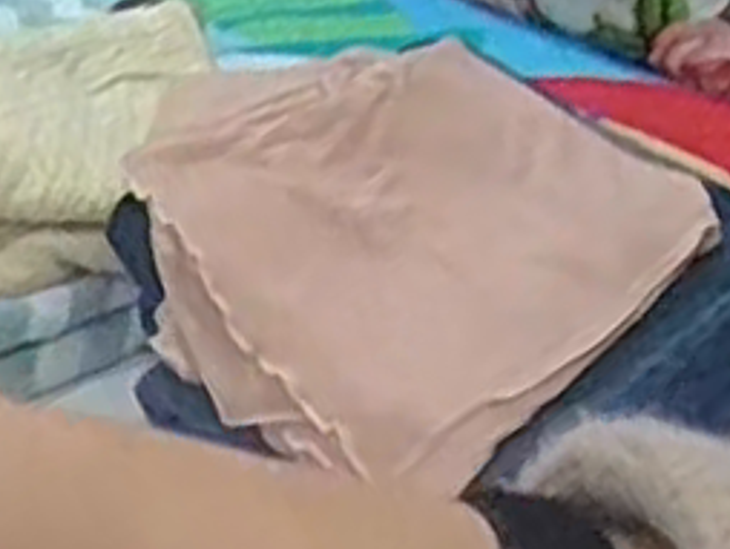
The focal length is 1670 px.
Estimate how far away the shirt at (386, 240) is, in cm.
80.0
